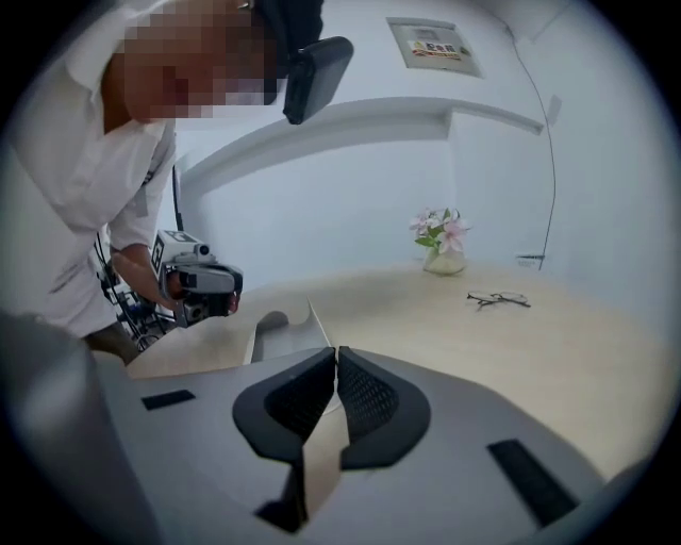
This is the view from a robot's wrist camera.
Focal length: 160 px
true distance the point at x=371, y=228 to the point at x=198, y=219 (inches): 53
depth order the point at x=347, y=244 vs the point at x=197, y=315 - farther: point at x=347, y=244
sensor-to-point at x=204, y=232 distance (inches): 41
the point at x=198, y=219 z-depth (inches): 40
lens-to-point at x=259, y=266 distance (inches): 42
